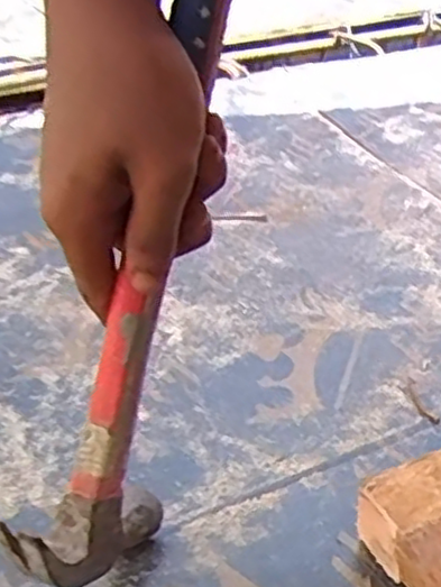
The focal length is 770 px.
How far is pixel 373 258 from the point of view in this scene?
700 mm

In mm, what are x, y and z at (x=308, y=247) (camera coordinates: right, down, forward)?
(82, -42, 723)

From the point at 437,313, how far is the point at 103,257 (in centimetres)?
35.6

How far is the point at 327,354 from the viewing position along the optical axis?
0.584m

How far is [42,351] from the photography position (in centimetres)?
59.4

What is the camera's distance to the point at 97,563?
38.1 centimetres

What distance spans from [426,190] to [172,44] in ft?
1.744

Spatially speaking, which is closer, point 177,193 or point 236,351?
point 177,193

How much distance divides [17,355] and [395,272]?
1.059 feet

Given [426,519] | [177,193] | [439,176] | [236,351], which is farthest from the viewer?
[439,176]

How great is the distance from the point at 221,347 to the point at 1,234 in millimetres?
266

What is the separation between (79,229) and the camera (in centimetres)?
33.4

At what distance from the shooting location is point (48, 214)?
33.2 centimetres

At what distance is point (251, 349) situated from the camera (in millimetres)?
593

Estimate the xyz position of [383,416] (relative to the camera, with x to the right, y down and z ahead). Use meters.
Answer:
(0.113, 0.085, 0.521)

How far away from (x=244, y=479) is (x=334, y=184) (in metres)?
0.441

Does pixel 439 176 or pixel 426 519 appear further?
pixel 439 176

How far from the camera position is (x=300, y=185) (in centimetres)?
82.9

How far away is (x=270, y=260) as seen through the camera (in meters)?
0.703

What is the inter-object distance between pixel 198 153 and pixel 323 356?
287 millimetres

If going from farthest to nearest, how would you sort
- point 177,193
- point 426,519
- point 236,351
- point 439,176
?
point 439,176 > point 236,351 > point 426,519 > point 177,193

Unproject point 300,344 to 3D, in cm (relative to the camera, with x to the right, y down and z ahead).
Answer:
(6.2, 3.9, 59.5)
